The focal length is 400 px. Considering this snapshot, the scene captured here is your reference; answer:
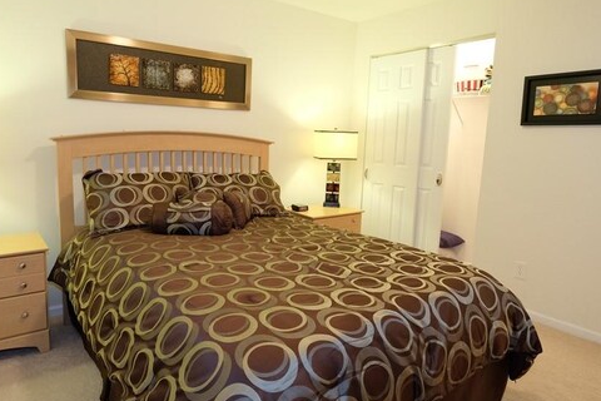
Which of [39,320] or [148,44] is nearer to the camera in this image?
[39,320]

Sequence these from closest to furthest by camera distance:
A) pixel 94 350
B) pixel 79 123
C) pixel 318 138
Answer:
pixel 94 350 < pixel 79 123 < pixel 318 138

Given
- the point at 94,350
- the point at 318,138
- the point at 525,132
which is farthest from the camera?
the point at 318,138

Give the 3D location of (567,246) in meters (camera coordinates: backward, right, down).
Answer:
(-2.90, 1.81, 0.31)

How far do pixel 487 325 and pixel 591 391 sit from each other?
1049 millimetres

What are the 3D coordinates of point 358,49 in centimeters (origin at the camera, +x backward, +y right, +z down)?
(-410, 58, -154)

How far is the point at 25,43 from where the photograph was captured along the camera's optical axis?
228 cm

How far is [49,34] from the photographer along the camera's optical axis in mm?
2354

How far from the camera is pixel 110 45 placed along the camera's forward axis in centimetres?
259

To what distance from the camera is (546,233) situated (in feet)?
9.83

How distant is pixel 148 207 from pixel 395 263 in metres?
1.44

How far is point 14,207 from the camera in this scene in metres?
2.35

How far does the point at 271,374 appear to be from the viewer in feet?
3.47

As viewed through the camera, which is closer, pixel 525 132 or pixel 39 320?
pixel 39 320

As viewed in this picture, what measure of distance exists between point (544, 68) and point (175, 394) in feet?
10.2

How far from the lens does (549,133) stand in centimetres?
293

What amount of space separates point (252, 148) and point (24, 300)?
6.48ft

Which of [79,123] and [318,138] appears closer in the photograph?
[79,123]

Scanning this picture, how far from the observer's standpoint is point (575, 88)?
2791 mm

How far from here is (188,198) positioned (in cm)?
237

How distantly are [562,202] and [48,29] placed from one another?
3582 millimetres

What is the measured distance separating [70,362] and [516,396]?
2.33m

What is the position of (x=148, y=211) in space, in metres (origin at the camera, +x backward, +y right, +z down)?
(-2.32, -0.92, 0.06)
